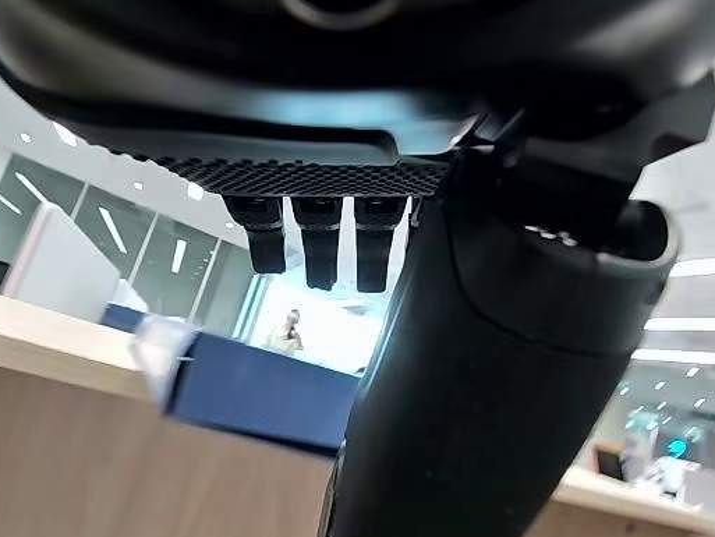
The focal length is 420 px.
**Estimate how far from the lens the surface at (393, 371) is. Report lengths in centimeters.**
Roughly 6.6 centimeters

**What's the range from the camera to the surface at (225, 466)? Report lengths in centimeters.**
Roughly 45.9 centimeters

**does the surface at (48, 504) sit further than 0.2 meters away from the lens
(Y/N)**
Y

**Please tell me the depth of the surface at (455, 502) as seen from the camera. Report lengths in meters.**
Roughly 0.068 meters

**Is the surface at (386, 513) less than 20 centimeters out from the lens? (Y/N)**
Y

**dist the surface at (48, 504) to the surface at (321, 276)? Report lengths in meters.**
Roughly 0.403 meters

